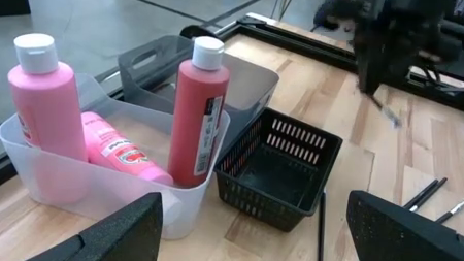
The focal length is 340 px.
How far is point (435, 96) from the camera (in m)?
0.691
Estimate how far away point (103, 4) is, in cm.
322.8
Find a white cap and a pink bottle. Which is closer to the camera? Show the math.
White cap: at (33, 44), depth ~ 24.8 cm
Pink bottle: at (203, 80), depth ~ 30.6 cm
Comparison: 24.8 < 30.6
Closer to the camera: white cap
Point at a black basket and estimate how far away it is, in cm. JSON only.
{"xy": [274, 167], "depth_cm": 44.4}
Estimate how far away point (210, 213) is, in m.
0.365
